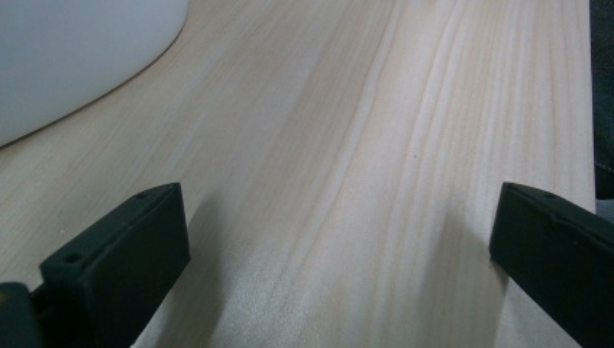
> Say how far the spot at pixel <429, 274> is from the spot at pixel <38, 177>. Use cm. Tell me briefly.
That's roughly 13.3 centimetres.
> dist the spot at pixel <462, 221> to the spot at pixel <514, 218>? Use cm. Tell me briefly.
3.1 centimetres or so.
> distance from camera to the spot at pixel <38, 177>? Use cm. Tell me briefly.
Looks like 10.7 centimetres.
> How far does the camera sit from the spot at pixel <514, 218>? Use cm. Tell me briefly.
I'd estimate 7.2 centimetres.
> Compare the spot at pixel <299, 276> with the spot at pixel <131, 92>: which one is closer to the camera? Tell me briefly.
The spot at pixel <299, 276>, by the look of it.
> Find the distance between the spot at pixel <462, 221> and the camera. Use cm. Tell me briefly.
The depth is 10.2 centimetres.
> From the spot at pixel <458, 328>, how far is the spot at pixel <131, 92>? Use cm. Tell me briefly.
Estimated: 14.2 centimetres.
